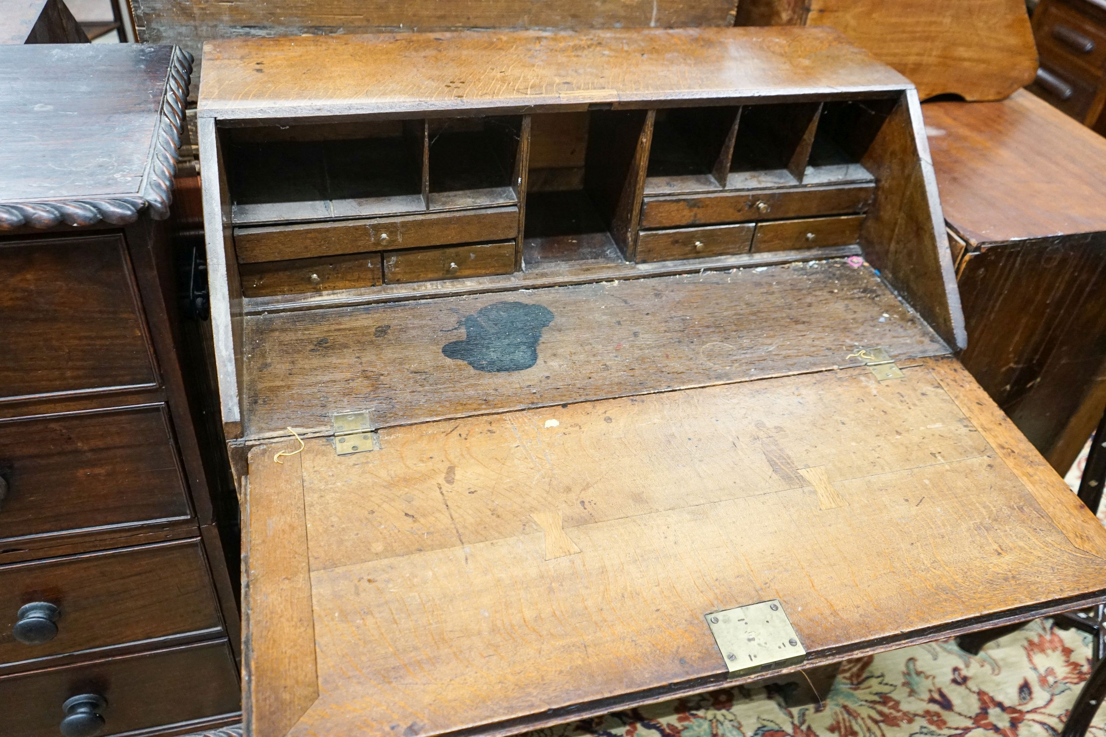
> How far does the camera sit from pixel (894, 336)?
Its depth is about 5 feet.
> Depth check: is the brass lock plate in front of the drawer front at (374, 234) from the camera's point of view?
yes
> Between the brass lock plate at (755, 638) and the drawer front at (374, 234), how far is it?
About 2 feet, straight-line.
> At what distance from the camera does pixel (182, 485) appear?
It's 4 feet away.
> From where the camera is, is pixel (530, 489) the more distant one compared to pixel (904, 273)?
no
